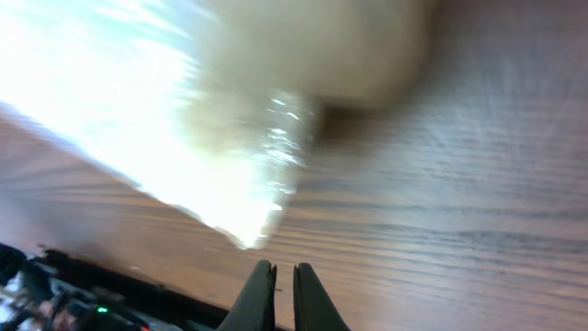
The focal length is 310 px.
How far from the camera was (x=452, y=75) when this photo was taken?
0.071m

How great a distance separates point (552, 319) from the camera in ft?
0.404

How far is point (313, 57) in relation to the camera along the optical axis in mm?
78

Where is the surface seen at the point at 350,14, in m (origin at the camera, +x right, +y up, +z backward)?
(0.013, 0.033, -0.069)

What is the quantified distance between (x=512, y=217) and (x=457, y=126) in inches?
1.52

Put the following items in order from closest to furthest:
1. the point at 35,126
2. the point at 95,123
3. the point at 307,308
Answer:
the point at 307,308 < the point at 95,123 < the point at 35,126

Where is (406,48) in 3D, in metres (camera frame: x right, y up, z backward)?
(0.026, 0.027, -0.071)

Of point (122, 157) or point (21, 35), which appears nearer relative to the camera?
point (21, 35)

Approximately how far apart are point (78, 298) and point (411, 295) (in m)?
0.366

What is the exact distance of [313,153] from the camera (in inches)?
4.14

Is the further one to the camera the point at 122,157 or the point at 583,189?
the point at 122,157

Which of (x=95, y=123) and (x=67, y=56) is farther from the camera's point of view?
(x=95, y=123)

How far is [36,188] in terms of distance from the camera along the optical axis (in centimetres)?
23.6

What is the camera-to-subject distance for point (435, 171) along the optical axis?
92mm

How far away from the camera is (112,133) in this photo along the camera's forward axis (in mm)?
137

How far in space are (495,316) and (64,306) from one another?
41.1 centimetres

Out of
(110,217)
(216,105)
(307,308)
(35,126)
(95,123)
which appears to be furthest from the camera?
(110,217)

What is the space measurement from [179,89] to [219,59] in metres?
0.022

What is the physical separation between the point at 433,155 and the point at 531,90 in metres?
0.028

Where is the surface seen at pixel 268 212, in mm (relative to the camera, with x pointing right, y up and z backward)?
(-12, -21, -140)

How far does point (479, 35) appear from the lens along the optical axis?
64 mm

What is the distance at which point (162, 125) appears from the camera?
119 millimetres

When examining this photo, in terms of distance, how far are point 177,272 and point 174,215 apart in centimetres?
10.4
